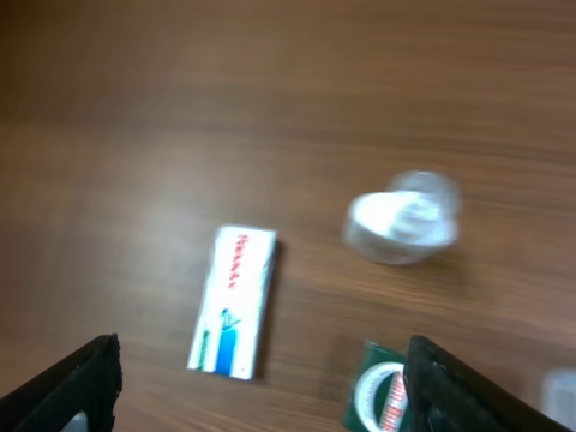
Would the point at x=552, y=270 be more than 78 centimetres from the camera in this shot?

No

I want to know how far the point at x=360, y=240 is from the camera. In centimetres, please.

That's 30.2 centimetres.

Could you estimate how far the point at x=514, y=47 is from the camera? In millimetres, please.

Around 387 millimetres.

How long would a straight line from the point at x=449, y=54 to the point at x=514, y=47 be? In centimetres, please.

I get 6.0 centimetres.

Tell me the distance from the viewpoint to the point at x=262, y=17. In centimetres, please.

Approximately 42.5 centimetres.

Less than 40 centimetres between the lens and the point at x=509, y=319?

Yes

